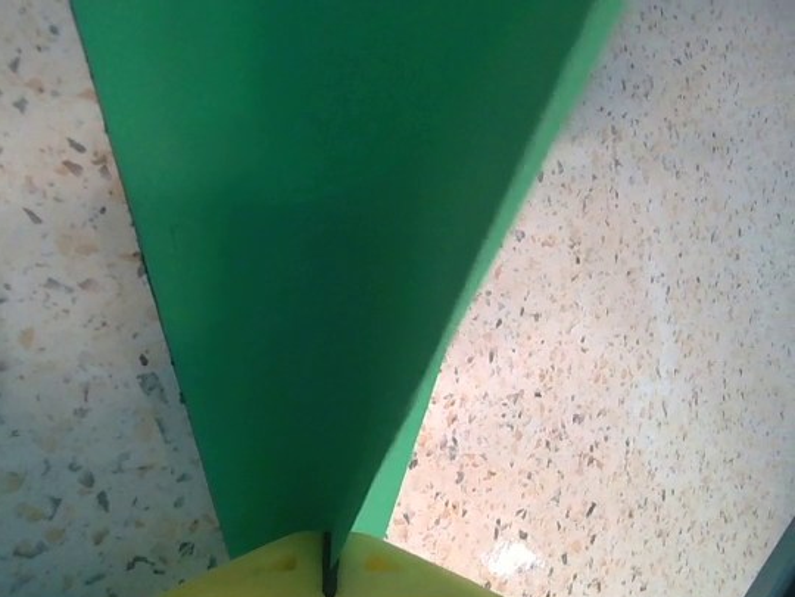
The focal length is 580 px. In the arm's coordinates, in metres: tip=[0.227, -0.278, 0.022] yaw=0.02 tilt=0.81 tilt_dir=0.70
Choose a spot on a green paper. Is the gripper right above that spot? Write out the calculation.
Green paper: pixel (329, 161)
Going straight down, the gripper lands at: (288, 543)
Gap right in the picture: about 0.001 m
Gap up in the picture: about 0.066 m
Picture right, in the arm's axes = (cos(yaw), sin(yaw)) = (cos(0.02), sin(0.02)) = (1.000, 0.020)
Picture up, in the arm's axes = (-sin(yaw), cos(yaw)) = (-0.020, 1.000)
Move = gap right * picture right + gap up * picture up = 0.001 * (1.000, 0.020) + 0.066 * (-0.020, 1.000) = (0.000, 0.066) m
Goal = tip + move = (0.227, -0.278) + (0.000, 0.066) = (0.227, -0.212) m
Length of the move = sqrt(0.000^2 + 0.066^2) = 0.066 m
Lined up (within 0.02 m)? 0.066 >= 0.02, so no
